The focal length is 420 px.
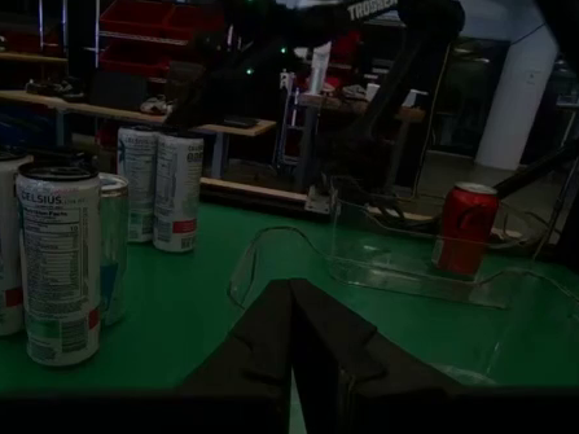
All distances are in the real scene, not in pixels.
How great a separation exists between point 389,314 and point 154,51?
344.1cm

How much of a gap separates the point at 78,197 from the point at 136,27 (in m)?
3.583

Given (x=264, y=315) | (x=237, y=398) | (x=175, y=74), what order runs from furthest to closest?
(x=175, y=74) > (x=264, y=315) > (x=237, y=398)

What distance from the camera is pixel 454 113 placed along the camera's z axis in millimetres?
4822

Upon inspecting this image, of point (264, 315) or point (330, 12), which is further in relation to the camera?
point (330, 12)

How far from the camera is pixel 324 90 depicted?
9.102 feet

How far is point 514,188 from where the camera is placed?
71.7 centimetres

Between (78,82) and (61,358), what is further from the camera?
(78,82)

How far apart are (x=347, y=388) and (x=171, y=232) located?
0.496 meters

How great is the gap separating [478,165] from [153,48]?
3630 millimetres

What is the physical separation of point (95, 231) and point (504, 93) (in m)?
5.221

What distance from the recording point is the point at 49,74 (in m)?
3.281

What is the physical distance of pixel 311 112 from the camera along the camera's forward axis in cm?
272.5

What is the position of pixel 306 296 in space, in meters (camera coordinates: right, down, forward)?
(0.003, 0.018, 0.093)

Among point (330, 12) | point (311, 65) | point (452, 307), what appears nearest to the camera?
point (452, 307)

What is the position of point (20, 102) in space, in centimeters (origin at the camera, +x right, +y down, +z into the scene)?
(-171.3, -72.7, 250.6)

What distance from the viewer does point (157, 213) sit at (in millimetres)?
519

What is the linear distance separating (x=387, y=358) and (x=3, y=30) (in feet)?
15.753

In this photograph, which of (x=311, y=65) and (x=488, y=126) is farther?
(x=488, y=126)

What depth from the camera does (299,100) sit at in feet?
8.700

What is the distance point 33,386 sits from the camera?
29.2cm

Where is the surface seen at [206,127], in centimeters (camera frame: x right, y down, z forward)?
(-47.3, -50.3, 234.5)

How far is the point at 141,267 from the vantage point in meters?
0.498
